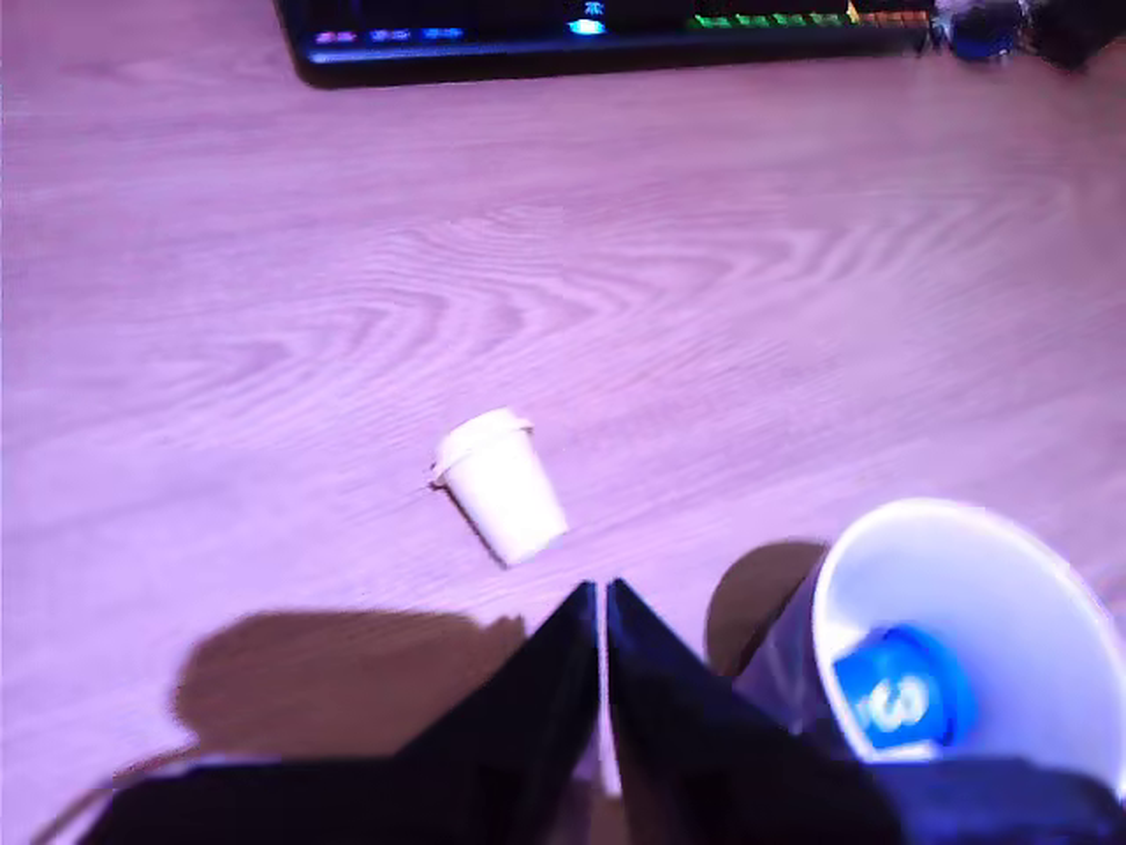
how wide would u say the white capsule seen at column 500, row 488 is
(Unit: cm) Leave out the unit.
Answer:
3
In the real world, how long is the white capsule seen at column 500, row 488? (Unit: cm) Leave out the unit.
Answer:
5
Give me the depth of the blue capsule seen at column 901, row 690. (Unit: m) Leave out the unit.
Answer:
0.23
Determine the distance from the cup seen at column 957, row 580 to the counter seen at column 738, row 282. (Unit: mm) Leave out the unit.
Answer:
167
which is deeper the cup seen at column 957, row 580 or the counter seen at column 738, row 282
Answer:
counter
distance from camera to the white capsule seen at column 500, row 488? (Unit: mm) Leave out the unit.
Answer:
248
